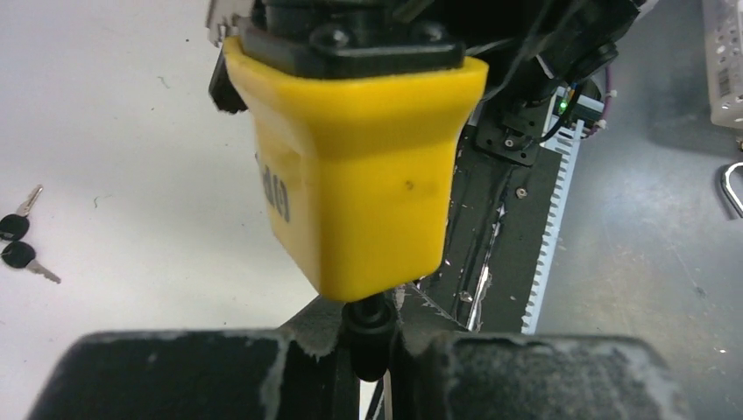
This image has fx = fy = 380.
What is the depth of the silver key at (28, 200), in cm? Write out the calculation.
Real span ≈ 3.0 cm
Edge pixels: (21, 215), (37, 185)
Span in pixels = √((37 − 21)² + (215 − 185)²) = 34 px
Depth = focal length × real span / span in pixels = 380 × 3.0 / 34 = 33.5 cm
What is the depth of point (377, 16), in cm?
6.2
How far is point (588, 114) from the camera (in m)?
0.43
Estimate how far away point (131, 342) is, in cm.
3.3
